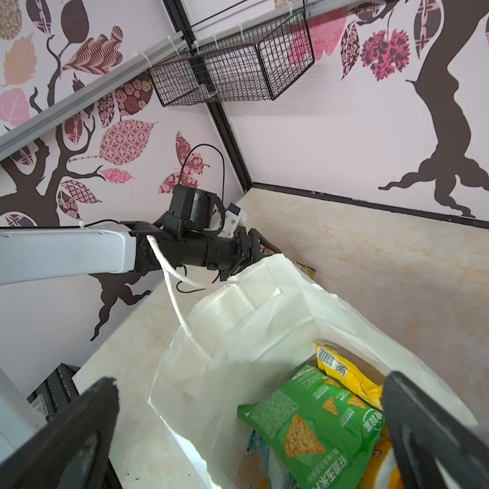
Question: Using the bag at x=245, y=337 as the anchor, say whether the yellow packet at x=338, y=367 is right or left of it in the image.
Answer: right

Question: In this wrist camera shot, should the green packet at x=313, y=421 be moved to the right or to the left to line up with the gripper?
Answer: left

Question: Would the gripper's fingertips be past the yellow packet at x=338, y=367 after a 40 cm push forward?
Answer: yes

Question: To drag the green packet at x=313, y=421 across to the bag at x=245, y=337, does it go up or down in the image?
Answer: up

